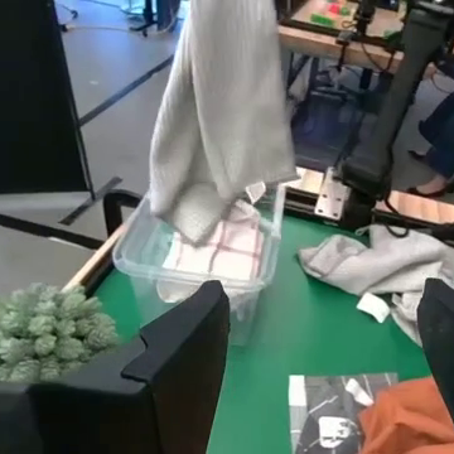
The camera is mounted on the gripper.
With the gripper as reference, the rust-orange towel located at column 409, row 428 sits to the right.
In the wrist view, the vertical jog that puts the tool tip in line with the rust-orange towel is 28.5 centimeters down.
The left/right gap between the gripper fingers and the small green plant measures 24.3 centimeters to the left.
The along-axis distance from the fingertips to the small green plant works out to 23.7 centimeters.
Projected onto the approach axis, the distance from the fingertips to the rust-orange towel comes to 23.4 centimeters.
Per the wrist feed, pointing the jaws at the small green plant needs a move down.
